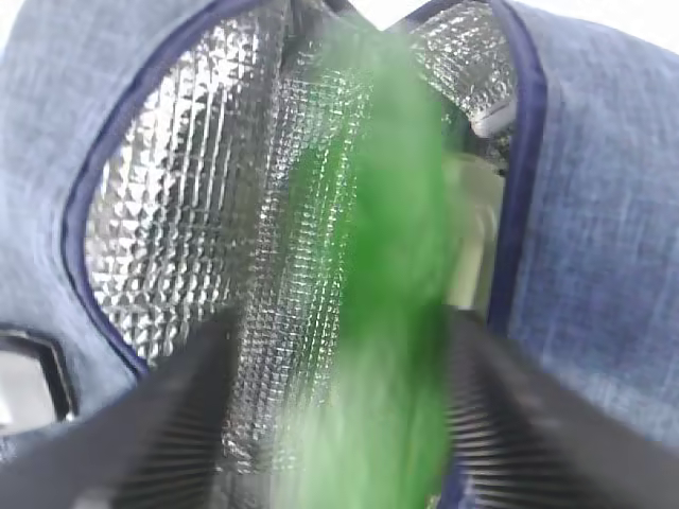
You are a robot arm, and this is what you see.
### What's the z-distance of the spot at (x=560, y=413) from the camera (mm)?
Approx. 77mm.

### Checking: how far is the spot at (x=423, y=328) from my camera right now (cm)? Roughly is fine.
Approx. 12cm.

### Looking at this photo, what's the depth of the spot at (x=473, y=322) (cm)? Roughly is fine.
Approx. 10cm.

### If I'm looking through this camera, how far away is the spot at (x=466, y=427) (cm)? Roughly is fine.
Approx. 9cm.

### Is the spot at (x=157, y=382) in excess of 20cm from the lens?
No.

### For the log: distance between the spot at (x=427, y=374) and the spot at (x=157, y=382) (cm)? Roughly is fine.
Approx. 6cm.

